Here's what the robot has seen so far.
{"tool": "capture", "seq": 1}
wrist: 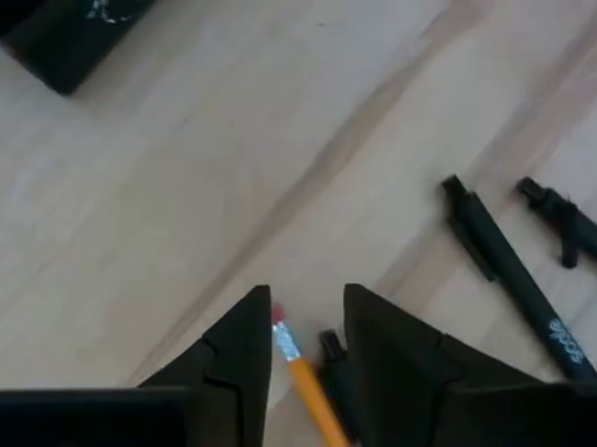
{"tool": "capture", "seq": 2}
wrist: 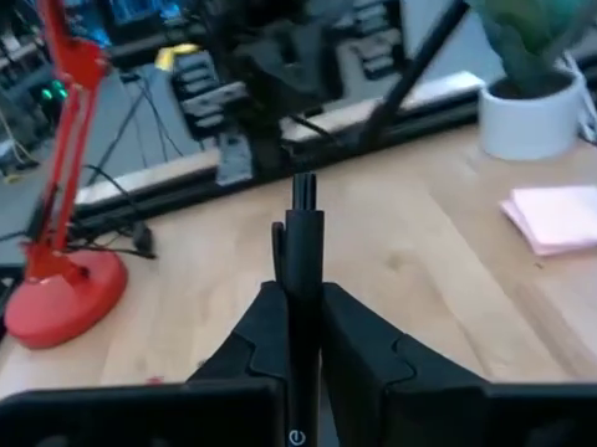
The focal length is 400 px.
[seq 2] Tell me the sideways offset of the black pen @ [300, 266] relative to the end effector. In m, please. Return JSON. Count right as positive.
{"right_m": -0.002}
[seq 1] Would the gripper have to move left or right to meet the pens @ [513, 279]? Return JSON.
{"answer": "right"}
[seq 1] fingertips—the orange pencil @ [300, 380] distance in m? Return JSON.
{"answer_m": 0.048}
